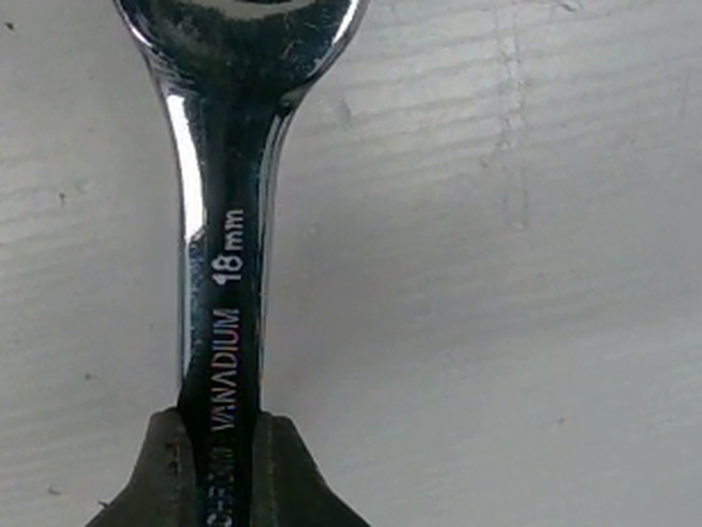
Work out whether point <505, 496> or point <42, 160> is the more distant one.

point <505, 496>

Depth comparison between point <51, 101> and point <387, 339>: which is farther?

point <387, 339>

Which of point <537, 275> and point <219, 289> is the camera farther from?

point <537, 275>

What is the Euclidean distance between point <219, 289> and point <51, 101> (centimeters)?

approximately 4.6 cm

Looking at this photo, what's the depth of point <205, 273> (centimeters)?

approximately 13.0 cm

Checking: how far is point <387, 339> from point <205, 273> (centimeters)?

approximately 5.3 cm

